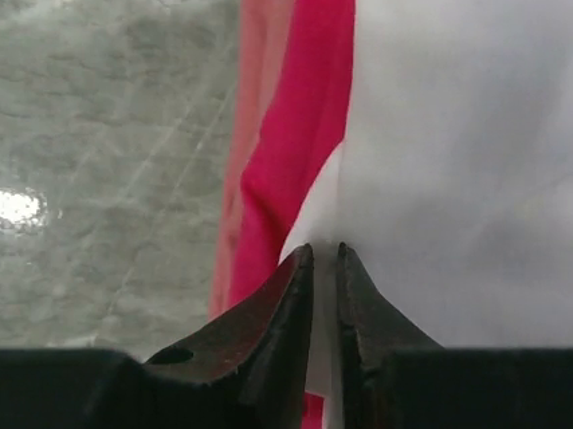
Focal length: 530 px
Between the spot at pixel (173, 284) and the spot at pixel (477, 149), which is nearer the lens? The spot at pixel (477, 149)
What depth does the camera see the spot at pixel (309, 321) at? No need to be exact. Approximately 14 cm
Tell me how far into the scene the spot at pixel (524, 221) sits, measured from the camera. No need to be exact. Approximately 16 cm
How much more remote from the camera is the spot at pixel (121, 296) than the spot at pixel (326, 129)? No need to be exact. Approximately 5 cm
